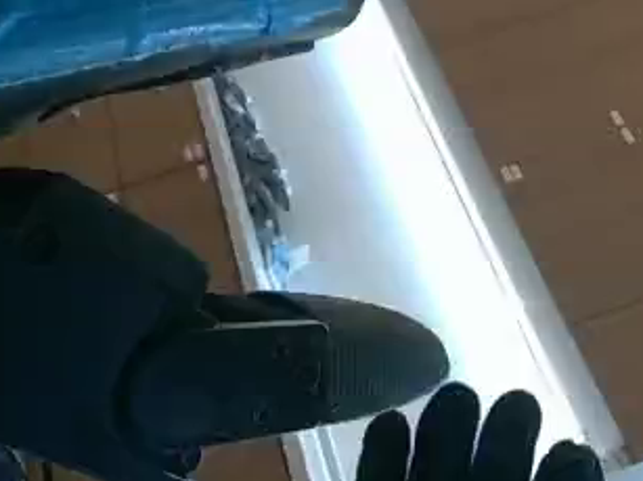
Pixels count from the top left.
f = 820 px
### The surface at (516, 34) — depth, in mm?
2303 mm, roughly.

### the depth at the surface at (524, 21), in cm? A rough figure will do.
It's 232 cm away.

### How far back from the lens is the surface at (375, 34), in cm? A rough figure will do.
Maybe 280 cm.

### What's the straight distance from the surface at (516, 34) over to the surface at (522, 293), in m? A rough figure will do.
Roughly 0.80 m in a straight line.

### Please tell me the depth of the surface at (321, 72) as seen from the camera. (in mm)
2775 mm.

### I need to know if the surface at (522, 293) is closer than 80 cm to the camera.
No.

